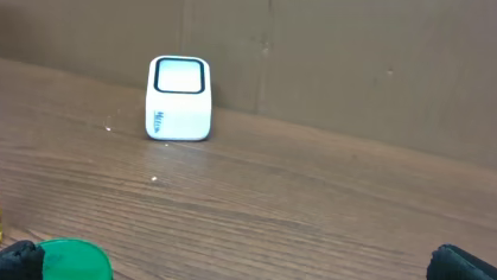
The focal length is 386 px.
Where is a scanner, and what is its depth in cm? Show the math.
Pixel: (180, 97)
Edges: (145, 98), (211, 98)
Size in the image = 211 - 145 = 66 px
Real size ≈ 9.0 cm
Depth = focal length × real size / size in the image = 386 × 9.0 / 66 = 52.6 cm
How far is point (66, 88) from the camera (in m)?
0.677
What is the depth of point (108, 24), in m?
0.695
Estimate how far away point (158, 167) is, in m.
0.475
